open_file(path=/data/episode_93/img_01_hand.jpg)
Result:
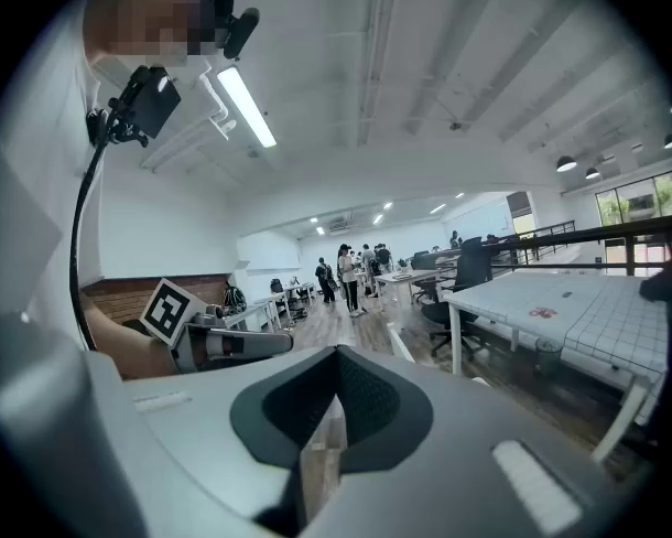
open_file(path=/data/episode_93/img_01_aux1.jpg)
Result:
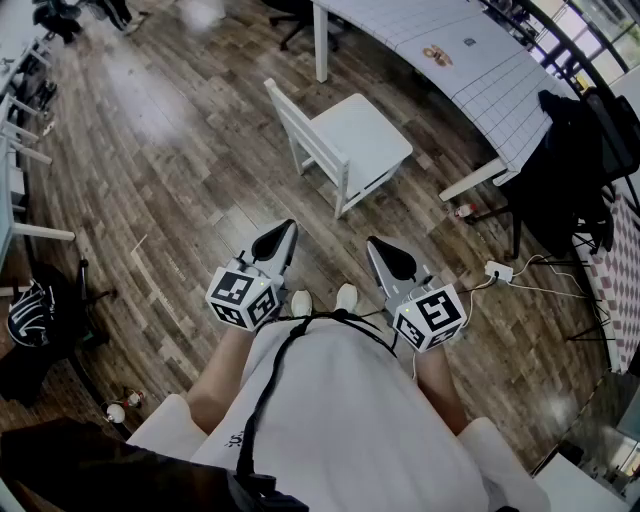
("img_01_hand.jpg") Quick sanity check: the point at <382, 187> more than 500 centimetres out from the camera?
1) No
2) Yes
1
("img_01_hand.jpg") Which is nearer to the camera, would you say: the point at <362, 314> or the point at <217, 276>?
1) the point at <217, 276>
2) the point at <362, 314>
1
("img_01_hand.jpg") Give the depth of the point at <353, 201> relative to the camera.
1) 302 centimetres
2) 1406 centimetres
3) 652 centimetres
1
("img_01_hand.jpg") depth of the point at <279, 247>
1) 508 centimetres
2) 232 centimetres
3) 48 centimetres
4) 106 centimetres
1
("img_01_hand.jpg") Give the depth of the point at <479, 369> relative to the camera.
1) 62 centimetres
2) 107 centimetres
2
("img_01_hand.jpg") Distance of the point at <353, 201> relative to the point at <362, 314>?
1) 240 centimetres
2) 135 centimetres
1
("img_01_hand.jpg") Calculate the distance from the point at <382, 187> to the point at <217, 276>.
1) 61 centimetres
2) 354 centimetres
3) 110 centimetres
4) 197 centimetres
2
